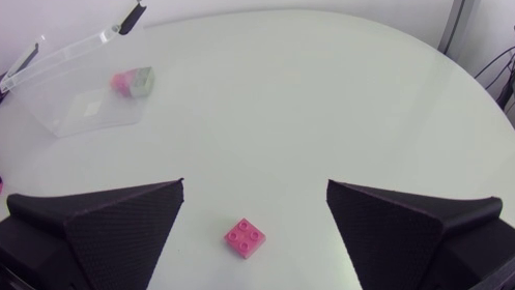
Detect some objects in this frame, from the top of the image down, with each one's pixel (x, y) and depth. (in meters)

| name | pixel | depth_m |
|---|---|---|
| pink toy brick | [120, 82] | 0.301 |
| clear plastic container | [67, 89] | 0.272 |
| pink toy brick | [245, 237] | 0.224 |

